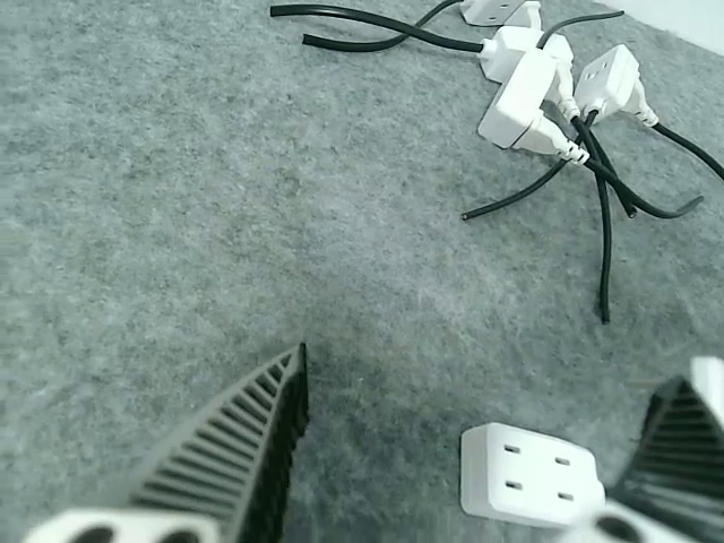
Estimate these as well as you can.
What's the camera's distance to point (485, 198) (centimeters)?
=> 26.5 centimeters.
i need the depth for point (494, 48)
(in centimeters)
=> 30.5 centimeters.
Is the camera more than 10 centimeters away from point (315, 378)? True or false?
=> True.
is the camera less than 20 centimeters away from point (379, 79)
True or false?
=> False.
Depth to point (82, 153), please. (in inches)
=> 7.5 inches.
